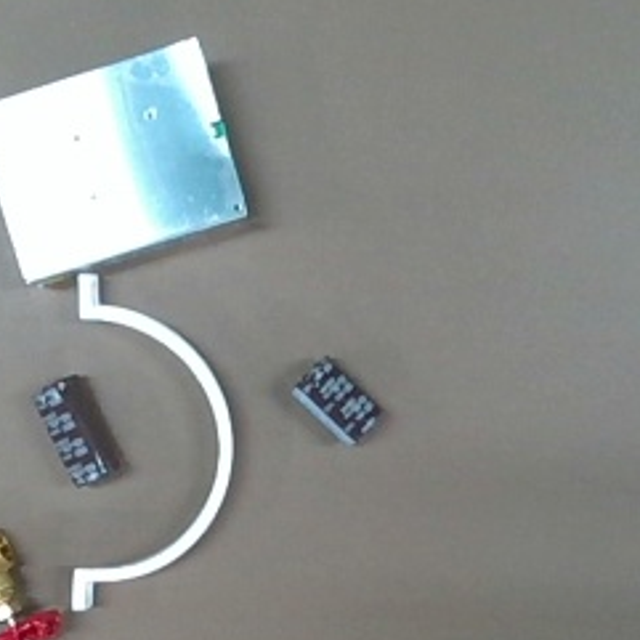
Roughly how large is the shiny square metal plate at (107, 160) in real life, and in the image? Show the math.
True span ≈ 12.8 cm
Edge pixels: (1, 199), (224, 128)
Span in the image = √((224 − 1)² + (199 − 128)²) = 234 px
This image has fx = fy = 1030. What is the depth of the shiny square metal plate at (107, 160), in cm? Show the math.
Distance from the camera = focal length × true span ÷ span in the image = 1030 × 12.8 ÷ 234 = 56.3 cm
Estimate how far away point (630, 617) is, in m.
0.624
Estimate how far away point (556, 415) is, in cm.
61.0
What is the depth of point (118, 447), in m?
0.622
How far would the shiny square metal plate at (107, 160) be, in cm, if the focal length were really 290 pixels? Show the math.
Distance from the camera = focal length × true span ÷ span in the image = 290 × 12.8 ÷ 234 = 15.9 cm
